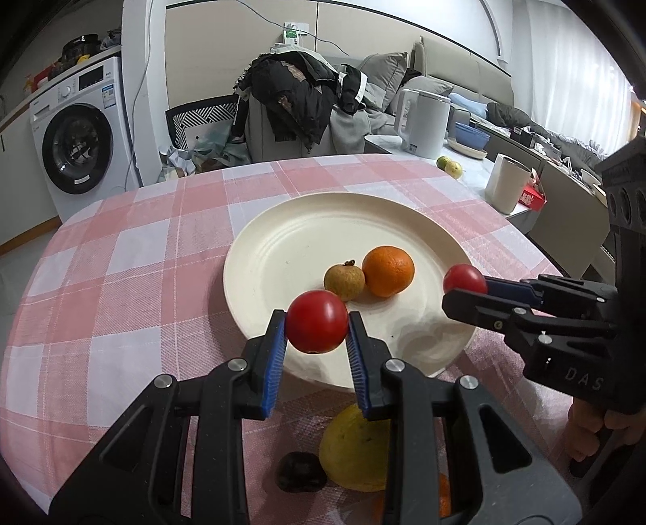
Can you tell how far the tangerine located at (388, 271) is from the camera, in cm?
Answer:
19.1 cm.
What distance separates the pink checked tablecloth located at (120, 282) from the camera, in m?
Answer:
0.204 m.
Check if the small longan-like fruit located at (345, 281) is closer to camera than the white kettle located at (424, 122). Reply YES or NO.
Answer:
YES.
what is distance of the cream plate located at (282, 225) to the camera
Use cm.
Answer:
25.9 cm.
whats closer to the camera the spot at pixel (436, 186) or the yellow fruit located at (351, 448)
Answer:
The yellow fruit located at (351, 448).
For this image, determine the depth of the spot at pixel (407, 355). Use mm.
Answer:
165 mm.
